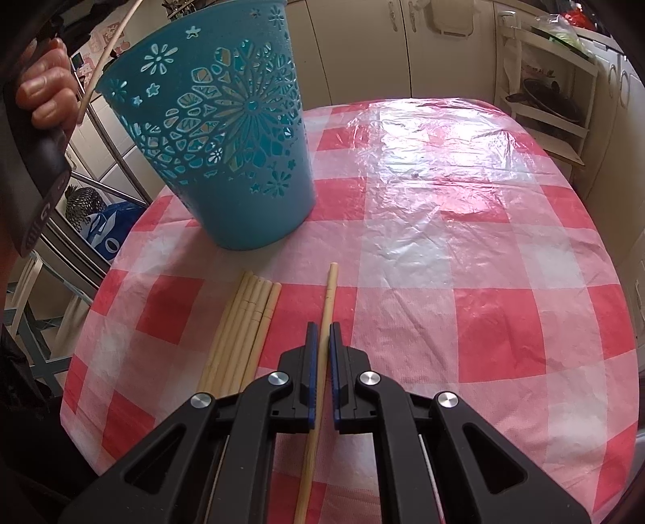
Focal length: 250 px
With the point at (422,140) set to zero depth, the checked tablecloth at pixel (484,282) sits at -4.3 inches.
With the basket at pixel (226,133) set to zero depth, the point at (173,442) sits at -2.8 inches.
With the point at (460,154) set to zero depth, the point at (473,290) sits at -3.3 inches.
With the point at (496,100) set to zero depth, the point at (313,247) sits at -20.0 inches.
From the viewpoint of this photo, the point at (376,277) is 6.6 inches away.
